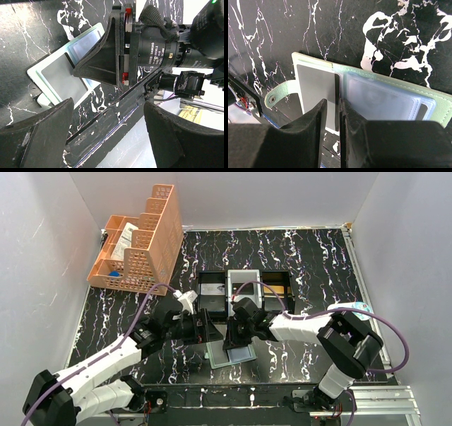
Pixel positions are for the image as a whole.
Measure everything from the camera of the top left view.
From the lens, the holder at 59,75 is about 21.9 cm away.
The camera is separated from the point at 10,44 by 17.2 cm.
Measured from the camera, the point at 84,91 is 26.0 cm away.
